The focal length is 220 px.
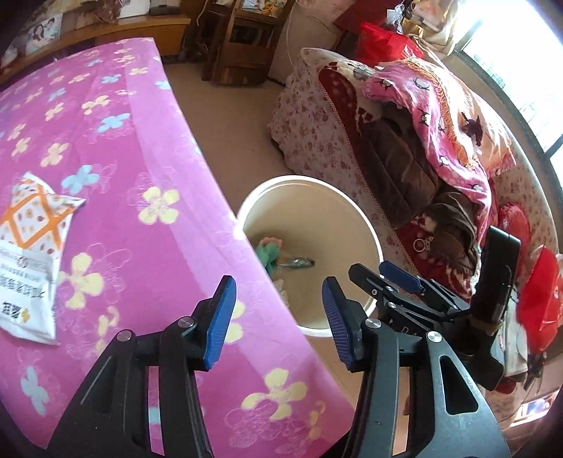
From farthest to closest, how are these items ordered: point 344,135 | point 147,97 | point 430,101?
point 344,135 → point 430,101 → point 147,97

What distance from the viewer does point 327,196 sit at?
40.1 cm

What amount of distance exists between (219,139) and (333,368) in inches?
39.01

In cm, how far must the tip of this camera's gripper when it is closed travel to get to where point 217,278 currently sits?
5.4

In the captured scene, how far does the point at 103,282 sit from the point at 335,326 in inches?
6.20

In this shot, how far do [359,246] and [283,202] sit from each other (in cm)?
17.2

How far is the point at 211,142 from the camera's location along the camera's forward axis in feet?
2.75

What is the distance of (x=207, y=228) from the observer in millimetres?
174

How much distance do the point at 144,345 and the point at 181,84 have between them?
139.1 centimetres

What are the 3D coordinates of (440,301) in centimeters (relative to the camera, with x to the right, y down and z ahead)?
(16.3, 7.2, 16.5)

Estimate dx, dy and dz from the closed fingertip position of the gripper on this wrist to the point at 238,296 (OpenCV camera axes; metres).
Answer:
(-0.030, 0.016, 0.027)

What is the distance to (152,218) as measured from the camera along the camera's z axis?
0.16 metres

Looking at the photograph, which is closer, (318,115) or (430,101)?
(430,101)

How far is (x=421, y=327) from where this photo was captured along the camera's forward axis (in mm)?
112

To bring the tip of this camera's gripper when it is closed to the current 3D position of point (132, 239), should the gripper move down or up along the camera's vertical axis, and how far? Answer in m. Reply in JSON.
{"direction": "up", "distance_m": 0.028}

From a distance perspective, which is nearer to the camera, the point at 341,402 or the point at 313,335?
the point at 341,402

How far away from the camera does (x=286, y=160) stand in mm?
900

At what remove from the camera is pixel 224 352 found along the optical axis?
133 millimetres

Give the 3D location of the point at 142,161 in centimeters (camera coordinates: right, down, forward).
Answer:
(-13.4, -6.8, 17.6)

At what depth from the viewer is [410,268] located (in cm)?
52.8

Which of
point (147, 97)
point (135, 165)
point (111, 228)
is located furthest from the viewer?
point (147, 97)

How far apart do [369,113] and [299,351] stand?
1.989 feet

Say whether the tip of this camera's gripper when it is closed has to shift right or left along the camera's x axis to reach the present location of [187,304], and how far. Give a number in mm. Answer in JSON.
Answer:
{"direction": "left", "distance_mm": 65}

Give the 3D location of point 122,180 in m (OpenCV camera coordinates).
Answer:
(-0.144, -0.046, 0.159)

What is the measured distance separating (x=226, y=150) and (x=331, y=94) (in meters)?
0.49

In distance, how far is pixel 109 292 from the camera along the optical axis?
11.7cm

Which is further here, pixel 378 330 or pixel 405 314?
pixel 405 314
